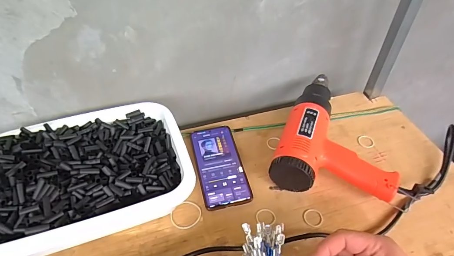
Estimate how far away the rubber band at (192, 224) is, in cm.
47.4
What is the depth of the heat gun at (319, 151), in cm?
54.7
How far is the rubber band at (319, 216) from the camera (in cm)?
47.0
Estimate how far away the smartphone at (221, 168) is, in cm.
53.6
